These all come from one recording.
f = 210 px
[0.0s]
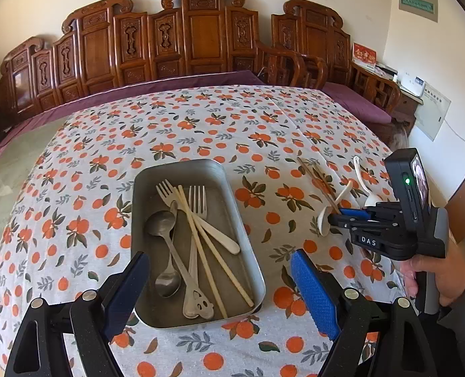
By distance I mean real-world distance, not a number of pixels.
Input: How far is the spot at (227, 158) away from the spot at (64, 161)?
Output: 38 cm.
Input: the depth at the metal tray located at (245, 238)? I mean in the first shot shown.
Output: 21 cm.
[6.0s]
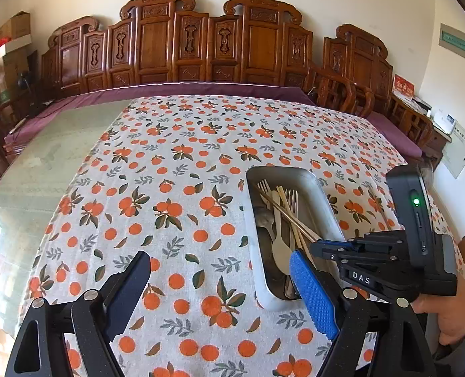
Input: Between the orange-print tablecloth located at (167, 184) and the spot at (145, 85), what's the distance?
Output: 109 cm.
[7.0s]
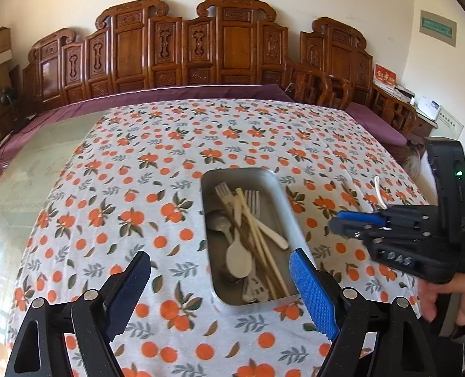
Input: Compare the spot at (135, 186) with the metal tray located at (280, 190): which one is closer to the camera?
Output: The metal tray located at (280, 190).
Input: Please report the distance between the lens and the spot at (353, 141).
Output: 58 cm.
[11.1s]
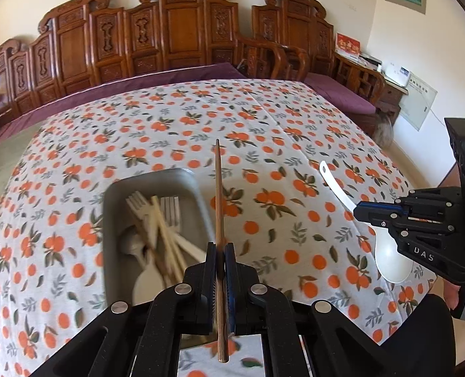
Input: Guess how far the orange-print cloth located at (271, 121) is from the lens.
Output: 47 cm.
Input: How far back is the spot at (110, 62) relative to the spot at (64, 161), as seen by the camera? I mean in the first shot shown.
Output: 59 cm.
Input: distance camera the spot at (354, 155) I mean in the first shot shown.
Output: 42 cm.
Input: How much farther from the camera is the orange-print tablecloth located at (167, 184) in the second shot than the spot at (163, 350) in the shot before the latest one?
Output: 18 cm.
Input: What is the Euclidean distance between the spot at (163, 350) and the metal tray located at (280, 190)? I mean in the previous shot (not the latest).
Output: 28 cm.
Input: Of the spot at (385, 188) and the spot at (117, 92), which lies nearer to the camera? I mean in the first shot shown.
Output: The spot at (385, 188).
